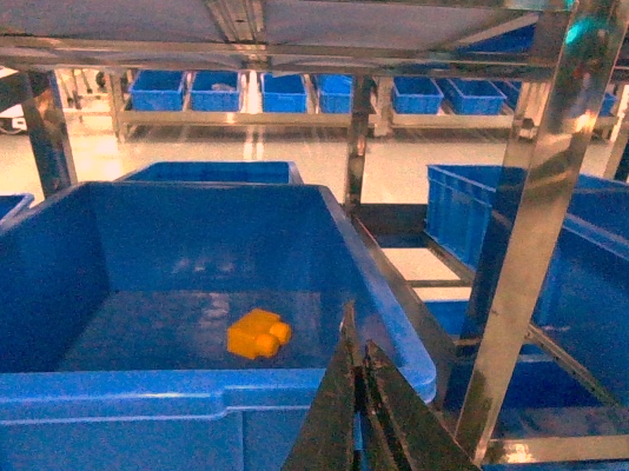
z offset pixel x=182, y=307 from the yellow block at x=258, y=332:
0.120 m
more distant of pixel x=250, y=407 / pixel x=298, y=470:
pixel x=250, y=407
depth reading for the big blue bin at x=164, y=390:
0.231 m
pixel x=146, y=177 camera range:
0.999 m
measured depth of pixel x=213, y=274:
0.717 m
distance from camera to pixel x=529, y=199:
0.333 m
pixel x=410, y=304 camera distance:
0.639 m
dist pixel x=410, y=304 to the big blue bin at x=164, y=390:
0.456 m
